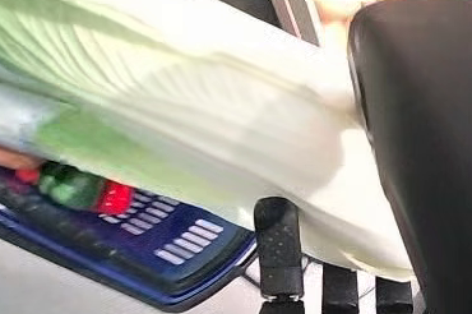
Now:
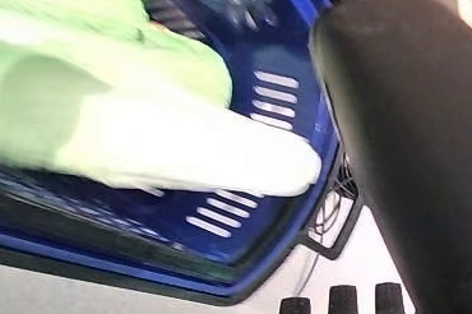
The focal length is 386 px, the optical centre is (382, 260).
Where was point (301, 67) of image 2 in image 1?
hidden
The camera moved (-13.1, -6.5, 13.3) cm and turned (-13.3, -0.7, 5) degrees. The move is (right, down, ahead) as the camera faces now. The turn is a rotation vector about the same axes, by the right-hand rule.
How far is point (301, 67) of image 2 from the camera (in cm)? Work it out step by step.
In image 1: hidden, so can't triangulate
Depth by eye ≈ 42.1 cm
